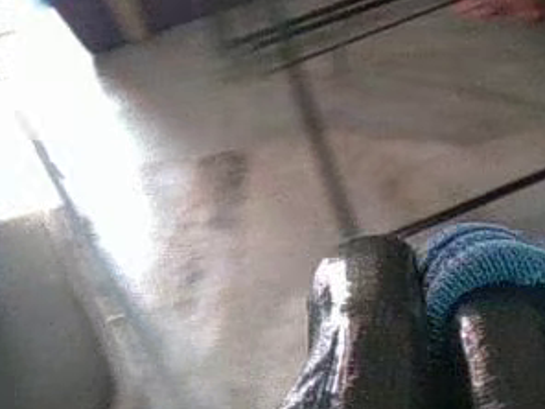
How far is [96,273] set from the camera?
69.4cm

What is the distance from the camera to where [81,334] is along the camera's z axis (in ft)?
1.959

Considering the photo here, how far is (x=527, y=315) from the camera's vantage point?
7.1 cm

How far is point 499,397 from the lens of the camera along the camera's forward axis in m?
0.062

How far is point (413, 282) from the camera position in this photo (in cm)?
7.9

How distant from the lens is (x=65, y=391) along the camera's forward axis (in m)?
0.553

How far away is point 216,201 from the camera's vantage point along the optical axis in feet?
4.334

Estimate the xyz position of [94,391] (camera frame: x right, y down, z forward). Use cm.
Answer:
(-12.4, 13.2, 54.6)

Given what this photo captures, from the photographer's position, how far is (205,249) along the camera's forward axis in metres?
1.235

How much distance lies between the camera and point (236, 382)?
1012mm

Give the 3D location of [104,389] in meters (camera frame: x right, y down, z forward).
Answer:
(-0.117, 0.131, 0.546)

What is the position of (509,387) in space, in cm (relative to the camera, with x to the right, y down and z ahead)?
(2.0, 1.6, 6.2)
